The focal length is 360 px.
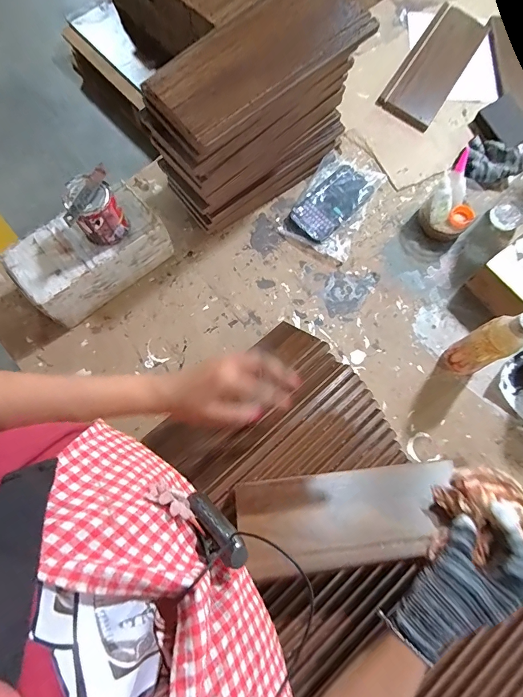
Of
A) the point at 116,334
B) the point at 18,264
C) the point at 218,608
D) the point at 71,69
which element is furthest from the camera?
the point at 71,69

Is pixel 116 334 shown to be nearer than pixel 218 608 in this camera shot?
No

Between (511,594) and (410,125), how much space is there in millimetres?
835

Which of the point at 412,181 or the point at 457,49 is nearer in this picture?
the point at 412,181

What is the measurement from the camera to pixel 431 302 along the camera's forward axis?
672 mm

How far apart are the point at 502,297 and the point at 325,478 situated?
45.6cm

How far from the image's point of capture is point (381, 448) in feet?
1.58

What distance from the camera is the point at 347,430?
486 mm

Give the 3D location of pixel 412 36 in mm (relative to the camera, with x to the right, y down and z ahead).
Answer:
(333, -687, 836)

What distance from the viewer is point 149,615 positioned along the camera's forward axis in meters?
0.19

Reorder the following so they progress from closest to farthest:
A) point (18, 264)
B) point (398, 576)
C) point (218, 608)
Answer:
point (218, 608) → point (398, 576) → point (18, 264)

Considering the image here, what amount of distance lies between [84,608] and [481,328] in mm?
578

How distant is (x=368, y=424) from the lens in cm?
49.2

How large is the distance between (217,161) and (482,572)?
22.73 inches

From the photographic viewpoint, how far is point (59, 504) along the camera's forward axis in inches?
8.22

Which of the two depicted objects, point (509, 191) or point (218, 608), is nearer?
point (218, 608)

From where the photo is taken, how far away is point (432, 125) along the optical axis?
2.577 feet

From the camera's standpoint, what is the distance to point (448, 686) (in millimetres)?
400

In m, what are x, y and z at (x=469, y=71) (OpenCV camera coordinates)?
(0.454, -0.602, 0.820)

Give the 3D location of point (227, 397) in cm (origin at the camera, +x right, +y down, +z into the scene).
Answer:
(-3.9, 5.8, 41.4)

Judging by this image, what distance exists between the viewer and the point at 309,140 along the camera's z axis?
0.66 metres

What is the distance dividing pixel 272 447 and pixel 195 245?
0.41 meters

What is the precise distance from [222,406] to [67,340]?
359 mm
